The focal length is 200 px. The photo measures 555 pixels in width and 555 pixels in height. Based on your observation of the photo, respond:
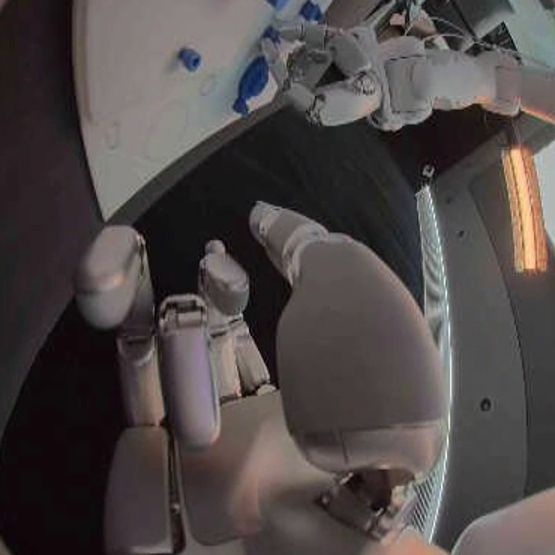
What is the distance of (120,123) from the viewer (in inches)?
4.49

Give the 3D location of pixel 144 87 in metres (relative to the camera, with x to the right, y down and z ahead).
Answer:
(-0.105, -0.121, 0.112)

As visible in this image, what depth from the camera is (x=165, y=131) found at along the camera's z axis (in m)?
0.18

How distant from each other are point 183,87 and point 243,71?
108mm

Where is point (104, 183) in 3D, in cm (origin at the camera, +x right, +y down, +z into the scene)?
(-16.0, -6.9, 13.7)

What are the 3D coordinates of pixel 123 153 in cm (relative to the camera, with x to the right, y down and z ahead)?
(-14.2, -9.1, 14.0)

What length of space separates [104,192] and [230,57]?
0.18m

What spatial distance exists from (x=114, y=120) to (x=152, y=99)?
3.9 centimetres

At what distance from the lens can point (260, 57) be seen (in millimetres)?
215

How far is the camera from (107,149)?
0.384 feet

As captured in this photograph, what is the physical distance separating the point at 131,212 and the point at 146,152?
0.10 m

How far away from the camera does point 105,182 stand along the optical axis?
0.454 feet

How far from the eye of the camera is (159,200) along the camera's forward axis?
28.1 cm

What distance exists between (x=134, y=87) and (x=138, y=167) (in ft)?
0.28

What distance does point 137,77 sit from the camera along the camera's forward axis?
0.320 ft

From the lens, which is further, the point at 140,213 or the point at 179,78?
the point at 140,213

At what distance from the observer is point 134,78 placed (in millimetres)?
96

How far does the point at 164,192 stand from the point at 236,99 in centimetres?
16.4

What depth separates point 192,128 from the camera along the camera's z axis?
220 mm
